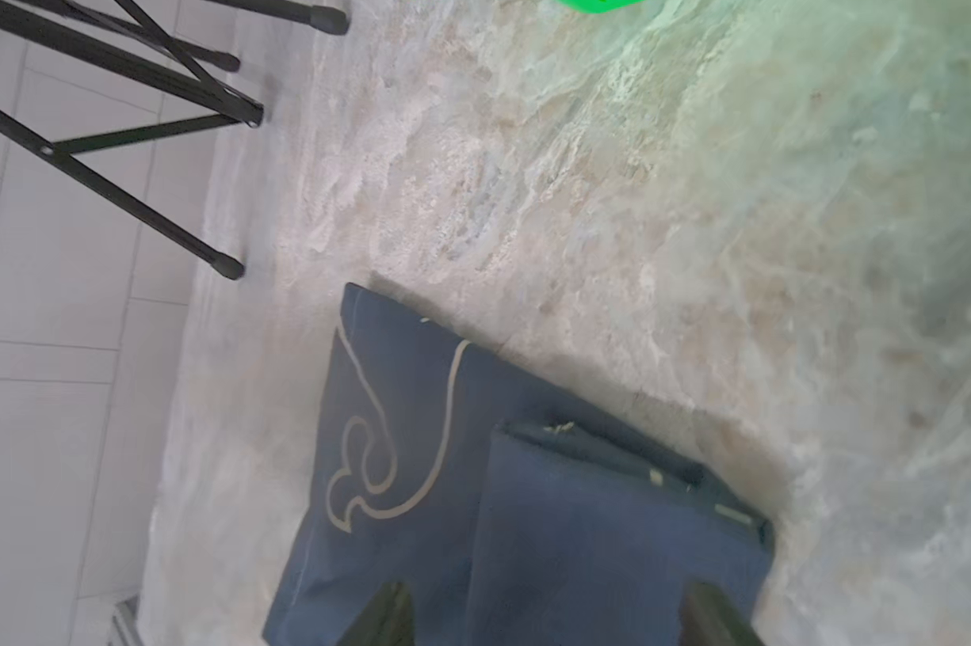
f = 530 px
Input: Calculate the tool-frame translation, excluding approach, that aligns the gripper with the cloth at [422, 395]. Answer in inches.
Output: left 3.0, down 3.9
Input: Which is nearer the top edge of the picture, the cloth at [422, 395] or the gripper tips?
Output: the cloth at [422, 395]
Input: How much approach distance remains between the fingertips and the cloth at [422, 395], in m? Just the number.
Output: 0.185
